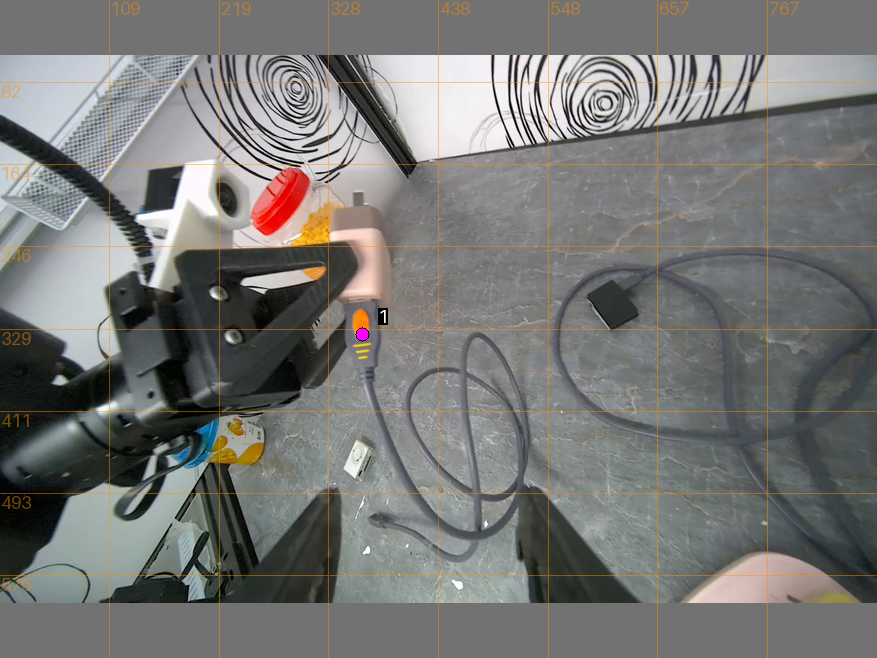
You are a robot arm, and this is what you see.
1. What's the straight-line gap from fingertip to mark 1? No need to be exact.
89 mm away.
